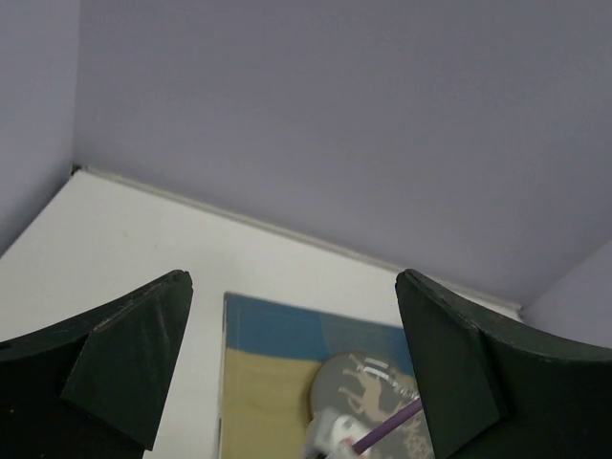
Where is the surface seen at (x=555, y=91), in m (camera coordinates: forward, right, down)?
(0.667, 0.444, -0.259)

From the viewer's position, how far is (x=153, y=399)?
0.376ft

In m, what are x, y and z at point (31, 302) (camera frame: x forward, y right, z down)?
(0.478, -0.359, 0.087)

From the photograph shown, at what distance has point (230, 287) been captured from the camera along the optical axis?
2.115 ft

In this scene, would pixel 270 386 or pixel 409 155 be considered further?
pixel 409 155

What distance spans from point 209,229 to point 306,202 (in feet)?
0.692

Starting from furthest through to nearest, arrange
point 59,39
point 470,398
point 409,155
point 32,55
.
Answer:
point 409,155
point 59,39
point 32,55
point 470,398

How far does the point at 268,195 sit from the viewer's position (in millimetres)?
794

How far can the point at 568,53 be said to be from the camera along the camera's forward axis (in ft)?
2.055

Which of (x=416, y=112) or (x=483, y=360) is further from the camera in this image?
(x=416, y=112)

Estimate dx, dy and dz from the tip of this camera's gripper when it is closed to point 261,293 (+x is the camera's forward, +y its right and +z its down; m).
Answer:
(0.515, -0.078, 0.087)

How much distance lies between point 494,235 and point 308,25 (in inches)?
24.60

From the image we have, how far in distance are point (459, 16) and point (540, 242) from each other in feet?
1.891

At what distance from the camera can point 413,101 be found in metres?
0.674

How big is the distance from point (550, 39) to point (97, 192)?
2.714ft

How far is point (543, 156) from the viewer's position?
0.750 m

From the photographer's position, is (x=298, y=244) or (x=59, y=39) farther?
(x=298, y=244)

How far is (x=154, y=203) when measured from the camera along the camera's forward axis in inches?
28.41

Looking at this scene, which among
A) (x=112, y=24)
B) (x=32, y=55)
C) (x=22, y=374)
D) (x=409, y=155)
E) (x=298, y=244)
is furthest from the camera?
(x=298, y=244)

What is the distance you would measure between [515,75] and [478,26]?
116 millimetres

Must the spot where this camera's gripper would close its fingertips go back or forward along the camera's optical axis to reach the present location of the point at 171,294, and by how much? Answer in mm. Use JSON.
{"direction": "back", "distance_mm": 20}

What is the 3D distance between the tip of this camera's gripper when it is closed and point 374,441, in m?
0.183

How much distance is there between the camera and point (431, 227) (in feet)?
2.817

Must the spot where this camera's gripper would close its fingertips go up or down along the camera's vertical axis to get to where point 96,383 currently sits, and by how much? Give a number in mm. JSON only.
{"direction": "down", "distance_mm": 18}

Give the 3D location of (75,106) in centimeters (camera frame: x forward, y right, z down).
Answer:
(65.8, -41.5, -22.8)

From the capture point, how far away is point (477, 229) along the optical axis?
0.869m

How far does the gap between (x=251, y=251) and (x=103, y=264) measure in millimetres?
261
